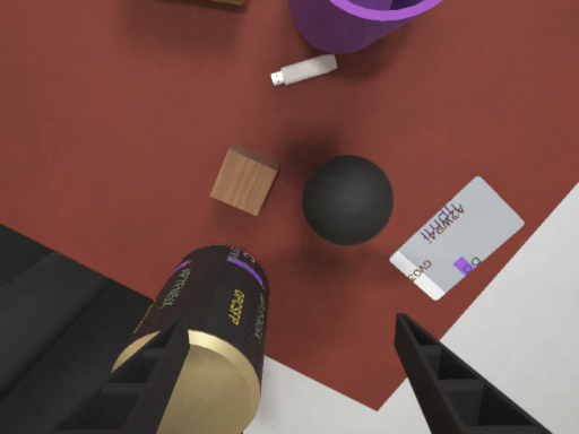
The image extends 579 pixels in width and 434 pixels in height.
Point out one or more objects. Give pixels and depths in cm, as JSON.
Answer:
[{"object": "card", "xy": [457, 239], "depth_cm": 27.2}, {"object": "plug", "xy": [304, 70], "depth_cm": 22.8}, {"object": "can", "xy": [217, 339], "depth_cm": 17.3}, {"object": "ball", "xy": [347, 200], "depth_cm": 20.5}, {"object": "cube", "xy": [244, 179], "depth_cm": 22.5}]

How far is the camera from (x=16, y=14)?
224 mm

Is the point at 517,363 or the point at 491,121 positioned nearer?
the point at 491,121

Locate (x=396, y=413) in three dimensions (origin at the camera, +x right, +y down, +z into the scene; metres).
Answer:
(0.345, 0.634, 1.199)

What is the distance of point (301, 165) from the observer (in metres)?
0.255

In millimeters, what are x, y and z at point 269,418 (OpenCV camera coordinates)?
(-64, 654, 1203)

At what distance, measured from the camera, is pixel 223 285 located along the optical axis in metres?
0.216

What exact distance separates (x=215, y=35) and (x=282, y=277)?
0.562ft

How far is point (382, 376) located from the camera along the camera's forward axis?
1.024ft

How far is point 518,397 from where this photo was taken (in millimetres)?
1181

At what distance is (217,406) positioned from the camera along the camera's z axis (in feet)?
0.594

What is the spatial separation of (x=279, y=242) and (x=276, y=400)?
1070 millimetres

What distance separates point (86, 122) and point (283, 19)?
0.471 feet

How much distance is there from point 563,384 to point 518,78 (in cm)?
132.5

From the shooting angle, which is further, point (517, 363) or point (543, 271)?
point (517, 363)

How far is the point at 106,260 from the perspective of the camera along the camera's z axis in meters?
0.277

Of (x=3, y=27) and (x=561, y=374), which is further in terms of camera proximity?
(x=561, y=374)

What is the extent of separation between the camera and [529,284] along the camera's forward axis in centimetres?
105.3
